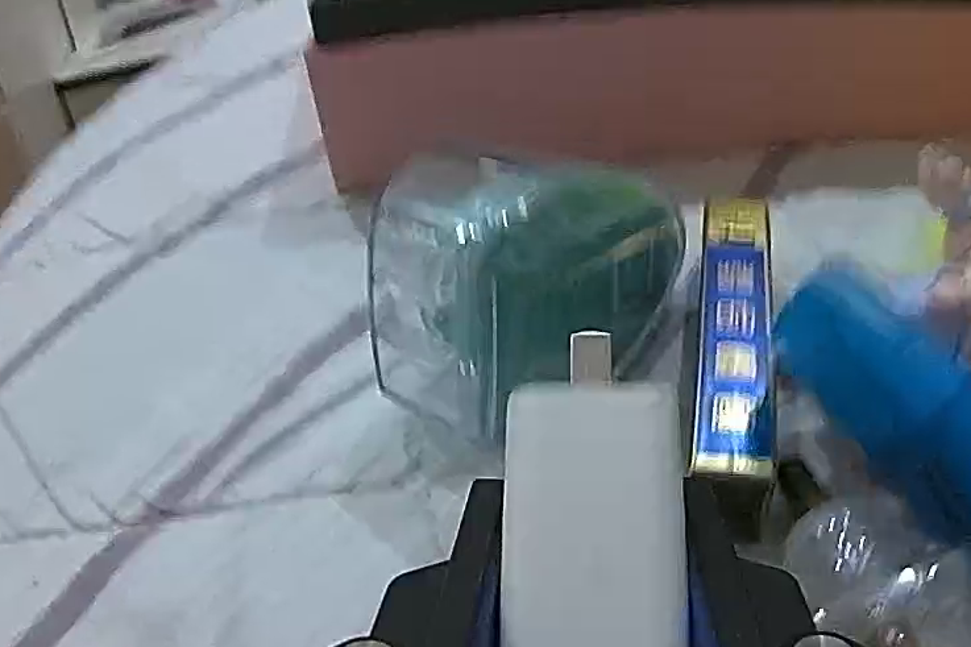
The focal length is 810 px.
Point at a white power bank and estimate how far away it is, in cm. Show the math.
Location: (590, 518)
Edge pixels: (500, 582), (686, 580)
Size in pixels = √((686 − 500)² + (582 − 580)²) = 186 px
Real size ≈ 2.2 cm
Depth = focal length × real size ÷ size in pixels = 810 × 2.2 ÷ 186 = 9.6 cm
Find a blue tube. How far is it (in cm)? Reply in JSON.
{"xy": [891, 386], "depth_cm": 11.8}
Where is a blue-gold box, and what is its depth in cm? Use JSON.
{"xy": [737, 399], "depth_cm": 13.6}
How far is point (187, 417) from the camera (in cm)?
15.8
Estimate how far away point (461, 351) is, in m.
0.132
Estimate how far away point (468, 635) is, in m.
0.082
